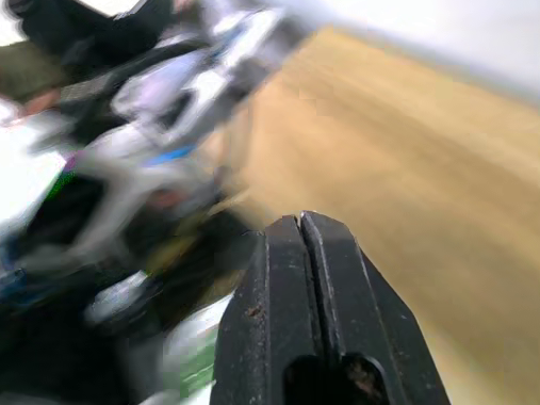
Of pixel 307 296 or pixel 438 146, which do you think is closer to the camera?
pixel 307 296

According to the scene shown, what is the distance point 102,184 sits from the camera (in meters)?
0.169

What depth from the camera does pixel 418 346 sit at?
0.063m

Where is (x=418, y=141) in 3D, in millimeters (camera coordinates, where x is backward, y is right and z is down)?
(-393, 141, -58)

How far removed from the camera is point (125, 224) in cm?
16.6

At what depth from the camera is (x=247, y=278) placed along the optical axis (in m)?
0.078

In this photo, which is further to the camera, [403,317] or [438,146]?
[438,146]

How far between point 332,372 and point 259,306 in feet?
0.048

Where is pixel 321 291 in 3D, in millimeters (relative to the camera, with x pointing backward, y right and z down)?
(-68, 8, 14)

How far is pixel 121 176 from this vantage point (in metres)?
0.161

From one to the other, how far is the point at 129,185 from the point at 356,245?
0.112 m

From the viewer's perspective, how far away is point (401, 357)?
0.062 m

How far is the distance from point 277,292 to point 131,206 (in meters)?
0.109

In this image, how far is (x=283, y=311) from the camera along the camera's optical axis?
0.064 meters

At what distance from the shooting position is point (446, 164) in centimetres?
35.8

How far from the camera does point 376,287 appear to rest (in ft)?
0.230

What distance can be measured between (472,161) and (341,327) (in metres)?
0.327

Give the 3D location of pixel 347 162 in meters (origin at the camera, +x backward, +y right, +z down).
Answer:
(-0.439, 0.082, -0.042)

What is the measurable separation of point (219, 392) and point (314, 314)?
0.018 meters
